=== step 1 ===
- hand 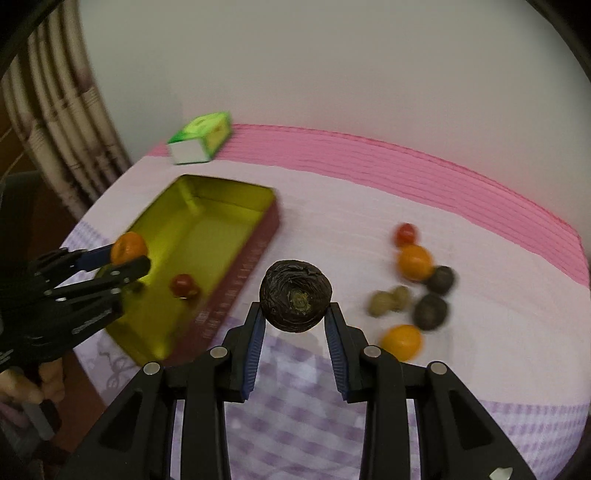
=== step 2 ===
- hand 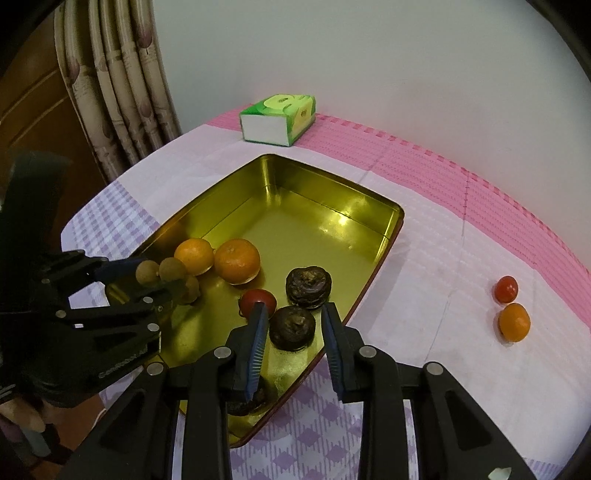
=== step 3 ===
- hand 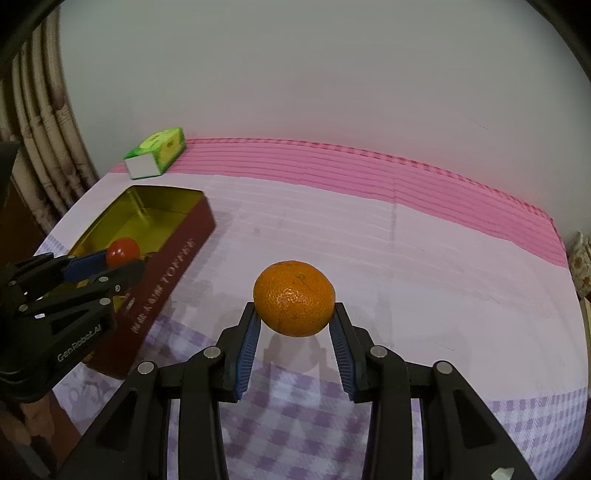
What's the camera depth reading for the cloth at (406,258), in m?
0.238

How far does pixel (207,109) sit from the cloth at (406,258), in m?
0.517

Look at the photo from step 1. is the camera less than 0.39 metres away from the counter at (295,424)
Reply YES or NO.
YES

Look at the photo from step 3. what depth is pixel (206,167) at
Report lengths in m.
0.396

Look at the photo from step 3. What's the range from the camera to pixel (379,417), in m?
0.047

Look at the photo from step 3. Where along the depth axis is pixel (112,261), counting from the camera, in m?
0.133

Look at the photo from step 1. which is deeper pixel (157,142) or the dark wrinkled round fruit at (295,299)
pixel (157,142)

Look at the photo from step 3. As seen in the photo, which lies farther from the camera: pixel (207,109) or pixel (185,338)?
pixel (207,109)

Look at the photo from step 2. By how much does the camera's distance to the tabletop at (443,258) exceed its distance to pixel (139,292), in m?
0.086

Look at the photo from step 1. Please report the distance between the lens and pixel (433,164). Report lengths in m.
0.346

